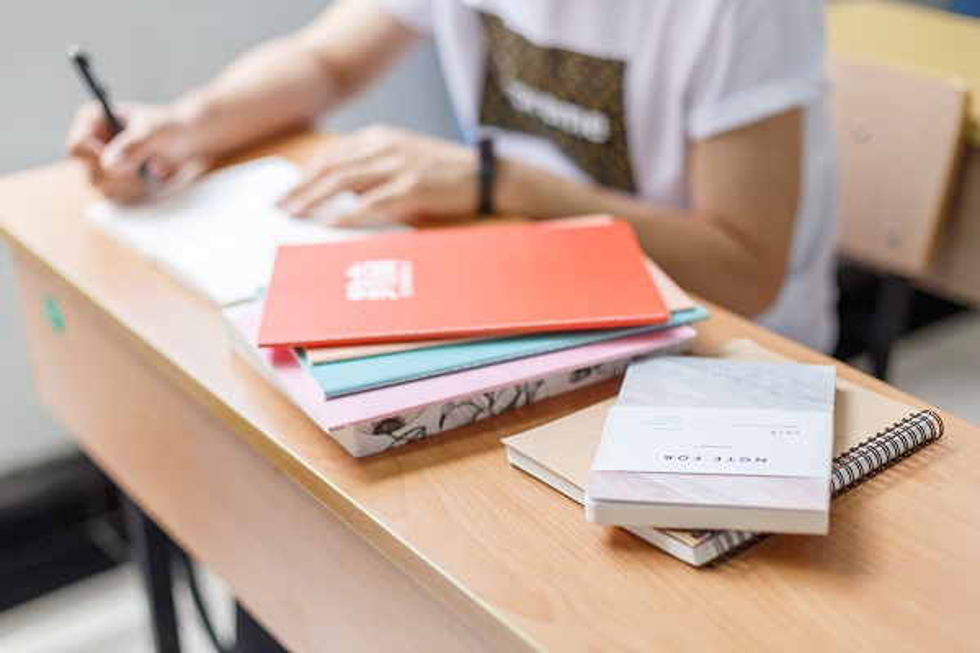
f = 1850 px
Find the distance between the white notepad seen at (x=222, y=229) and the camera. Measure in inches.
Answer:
Roughly 44.1 inches.
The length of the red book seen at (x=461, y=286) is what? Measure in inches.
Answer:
I'd put the red book seen at (x=461, y=286) at 7.8 inches.
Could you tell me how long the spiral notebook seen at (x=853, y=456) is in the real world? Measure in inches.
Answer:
Probably 7.8 inches.
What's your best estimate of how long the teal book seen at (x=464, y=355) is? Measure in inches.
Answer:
It's about 7.6 inches long.
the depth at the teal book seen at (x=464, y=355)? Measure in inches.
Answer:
I'd say 35.9 inches.
